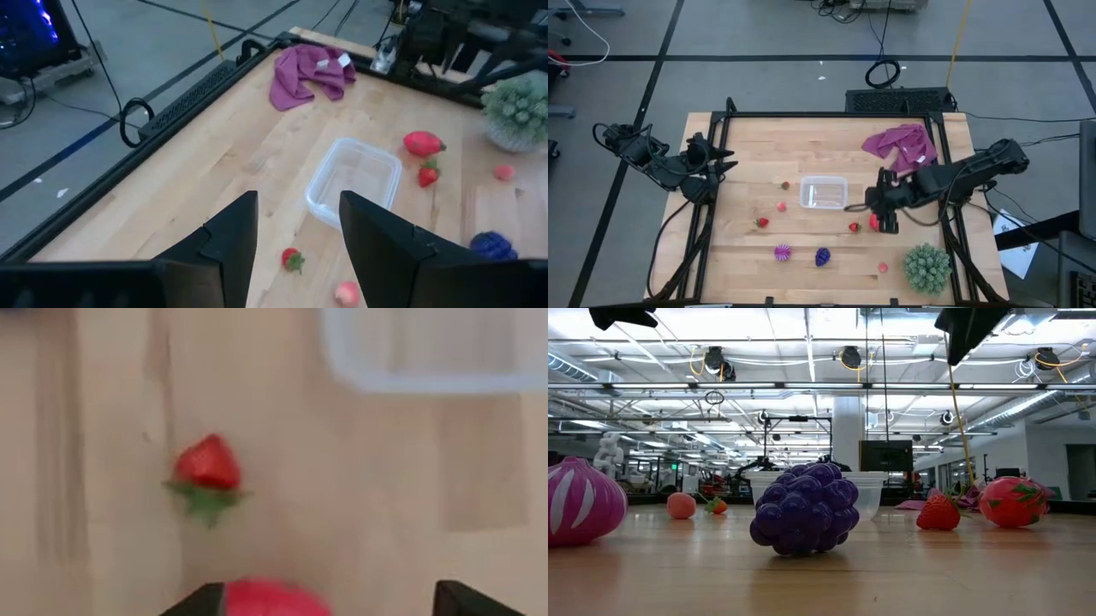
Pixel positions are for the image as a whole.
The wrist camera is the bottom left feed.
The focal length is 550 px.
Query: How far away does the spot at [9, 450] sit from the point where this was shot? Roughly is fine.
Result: Seen from the camera, the spot at [9, 450] lies at a depth of 281 mm.
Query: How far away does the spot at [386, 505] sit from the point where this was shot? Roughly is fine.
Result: Seen from the camera, the spot at [386, 505] lies at a depth of 286 mm.
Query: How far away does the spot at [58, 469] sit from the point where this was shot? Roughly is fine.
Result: Seen from the camera, the spot at [58, 469] lies at a depth of 281 mm.
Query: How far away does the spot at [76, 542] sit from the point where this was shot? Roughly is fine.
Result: Seen from the camera, the spot at [76, 542] lies at a depth of 277 mm.
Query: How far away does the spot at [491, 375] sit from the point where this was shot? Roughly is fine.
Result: Seen from the camera, the spot at [491, 375] lies at a depth of 295 mm.
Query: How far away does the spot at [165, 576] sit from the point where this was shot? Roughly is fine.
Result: Seen from the camera, the spot at [165, 576] lies at a depth of 277 mm.
